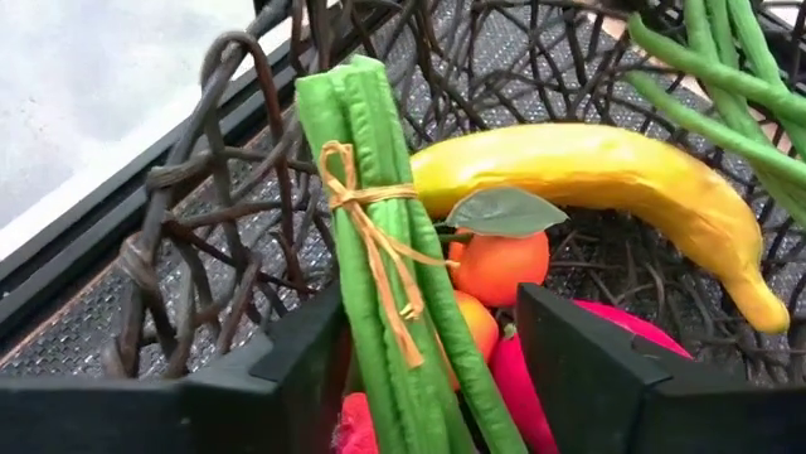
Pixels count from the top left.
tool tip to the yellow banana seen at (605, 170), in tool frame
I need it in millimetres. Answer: Should be 72 mm right, 21 mm up and 70 mm forward.
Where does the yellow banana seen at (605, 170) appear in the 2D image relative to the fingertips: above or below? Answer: The yellow banana seen at (605, 170) appears above the fingertips in the 2D image.
